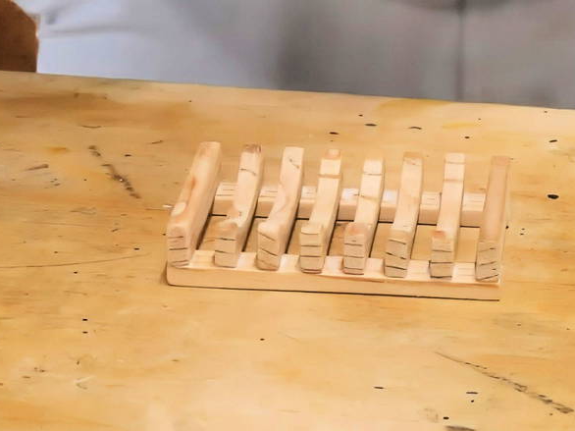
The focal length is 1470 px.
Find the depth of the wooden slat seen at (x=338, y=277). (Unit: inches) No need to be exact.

~20 inches

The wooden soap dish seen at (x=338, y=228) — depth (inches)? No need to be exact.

~21 inches

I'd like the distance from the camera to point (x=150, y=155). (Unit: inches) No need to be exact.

~23 inches

